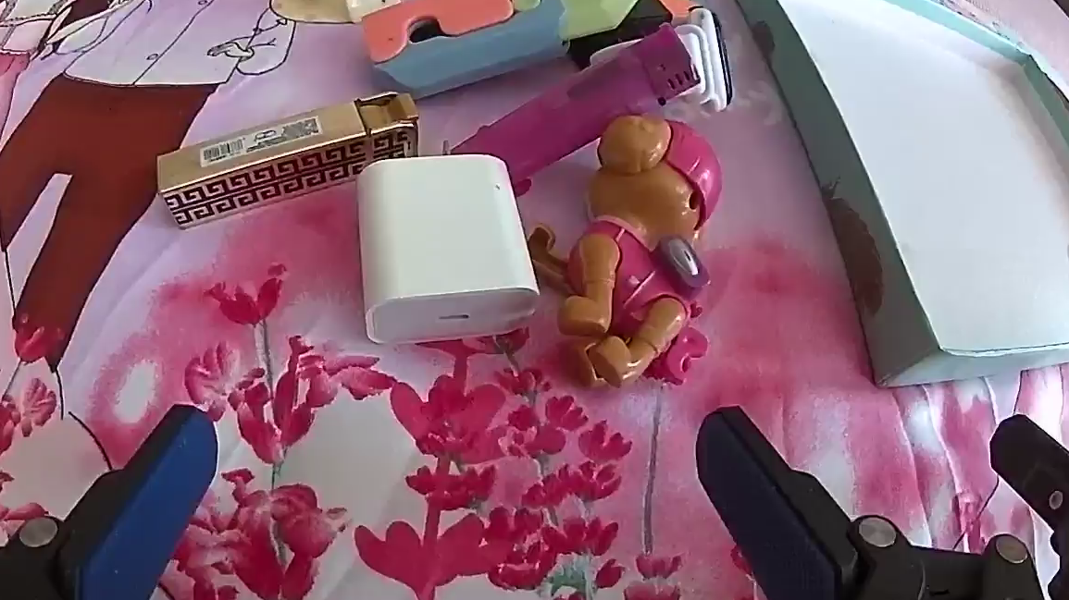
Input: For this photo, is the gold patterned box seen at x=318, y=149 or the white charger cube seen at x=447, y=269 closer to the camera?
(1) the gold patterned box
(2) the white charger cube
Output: (2) the white charger cube
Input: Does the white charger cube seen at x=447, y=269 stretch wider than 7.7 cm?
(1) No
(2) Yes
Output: (1) No
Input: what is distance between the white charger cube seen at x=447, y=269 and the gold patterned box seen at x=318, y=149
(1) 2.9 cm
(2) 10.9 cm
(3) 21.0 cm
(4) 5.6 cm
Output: (4) 5.6 cm
